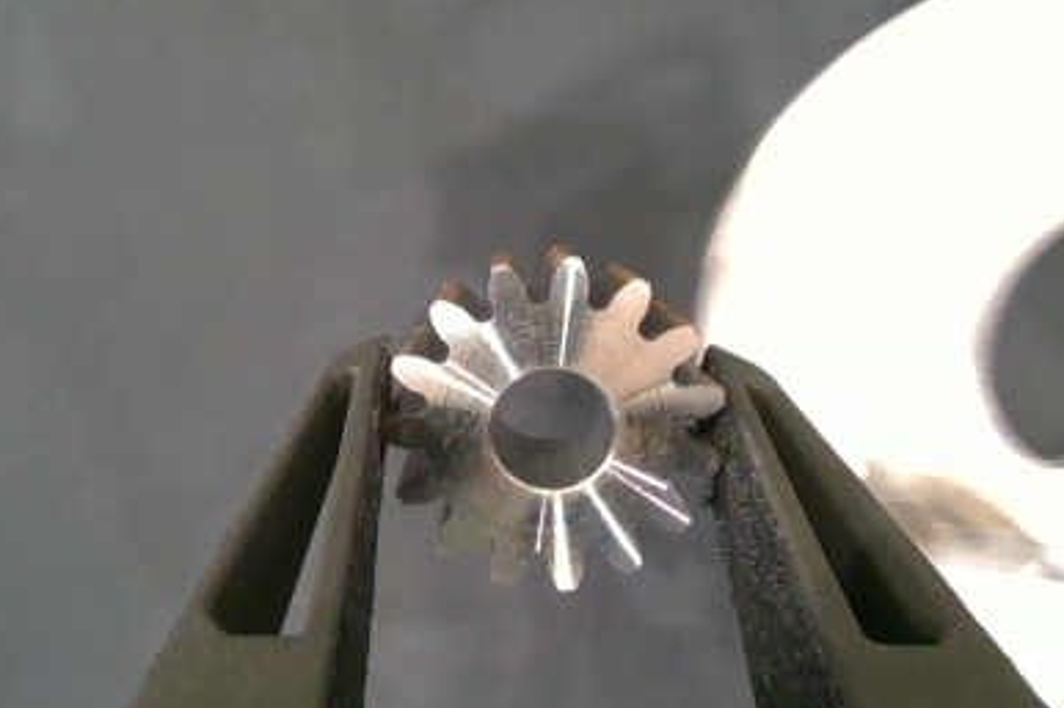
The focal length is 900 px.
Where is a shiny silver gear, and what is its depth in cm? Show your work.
Position in the image: (514, 519)
Endpoints: (399, 356), (673, 473)
Span in pixels = sqrt((673 - 399)**2 + (473 - 356)**2) = 298 px
Real span ~ 3.7 cm
Depth = focal length * real span / span in pixels = 900 * 3.7 / 298 = 11.2 cm
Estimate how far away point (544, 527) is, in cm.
11.2
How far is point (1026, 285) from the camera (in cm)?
16.8
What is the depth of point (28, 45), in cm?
17.2
